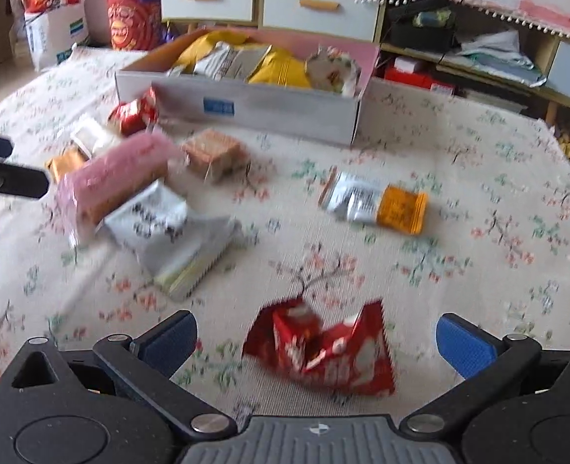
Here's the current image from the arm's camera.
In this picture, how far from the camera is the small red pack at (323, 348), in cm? about 14.7 centimetres
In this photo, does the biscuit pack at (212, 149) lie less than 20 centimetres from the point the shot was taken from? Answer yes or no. no
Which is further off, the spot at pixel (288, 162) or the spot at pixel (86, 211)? the spot at pixel (288, 162)
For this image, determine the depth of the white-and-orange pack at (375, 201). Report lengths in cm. about 24.4 centimetres
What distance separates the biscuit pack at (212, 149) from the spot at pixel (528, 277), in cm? about 24.5 centimetres
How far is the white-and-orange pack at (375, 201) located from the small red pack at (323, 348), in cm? about 12.7 centimetres
